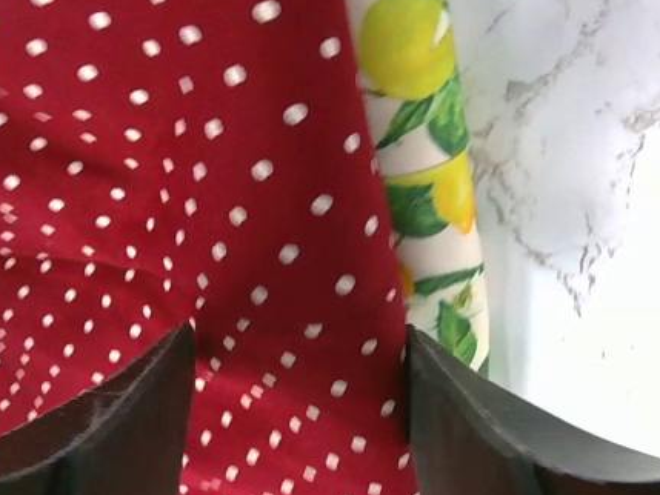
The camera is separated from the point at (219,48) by 12.4 centimeters.
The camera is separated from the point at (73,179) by 16.9 centimeters.
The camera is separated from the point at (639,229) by 14.9 centimeters.
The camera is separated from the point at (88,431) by 8.4 centimeters.
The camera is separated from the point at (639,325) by 16.2 centimeters.
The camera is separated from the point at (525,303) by 17.1 centimeters.
